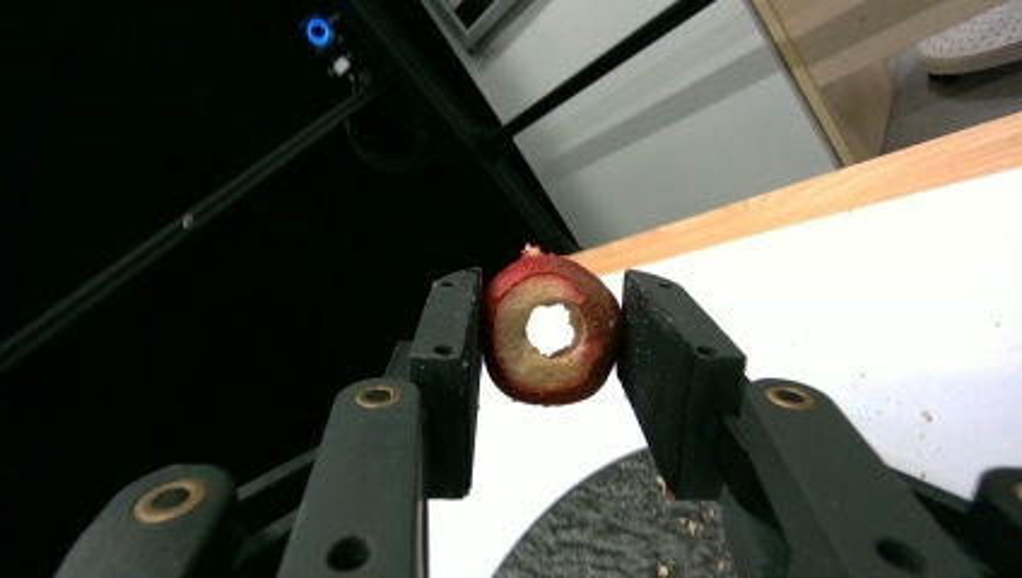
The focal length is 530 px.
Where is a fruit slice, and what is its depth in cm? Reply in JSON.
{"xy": [543, 379], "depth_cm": 10.2}
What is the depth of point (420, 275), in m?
1.53
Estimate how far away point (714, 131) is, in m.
1.45
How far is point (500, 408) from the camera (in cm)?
45.0
